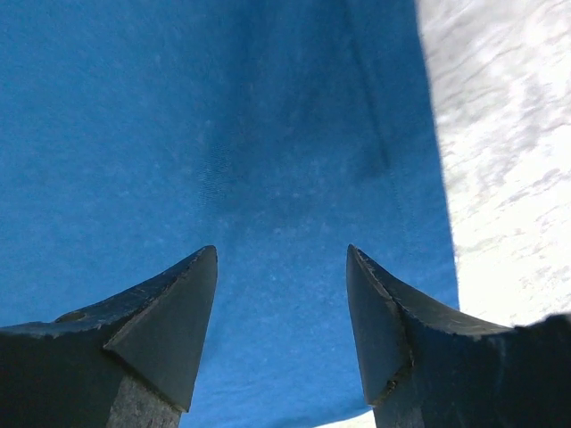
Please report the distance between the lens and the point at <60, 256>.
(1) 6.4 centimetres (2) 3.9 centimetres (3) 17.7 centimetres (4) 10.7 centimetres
(3) 17.7 centimetres
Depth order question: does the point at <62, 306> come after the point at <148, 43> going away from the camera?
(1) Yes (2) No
(1) Yes
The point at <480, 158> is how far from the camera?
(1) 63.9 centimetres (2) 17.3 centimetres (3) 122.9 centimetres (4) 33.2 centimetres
(2) 17.3 centimetres
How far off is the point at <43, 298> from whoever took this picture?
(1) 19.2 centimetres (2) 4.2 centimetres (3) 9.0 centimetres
(1) 19.2 centimetres
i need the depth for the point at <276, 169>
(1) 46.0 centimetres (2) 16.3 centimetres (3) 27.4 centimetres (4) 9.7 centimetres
(2) 16.3 centimetres
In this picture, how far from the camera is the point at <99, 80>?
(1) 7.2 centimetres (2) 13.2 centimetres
(2) 13.2 centimetres
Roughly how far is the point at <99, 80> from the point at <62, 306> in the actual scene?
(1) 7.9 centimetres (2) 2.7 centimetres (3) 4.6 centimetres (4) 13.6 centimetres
(4) 13.6 centimetres
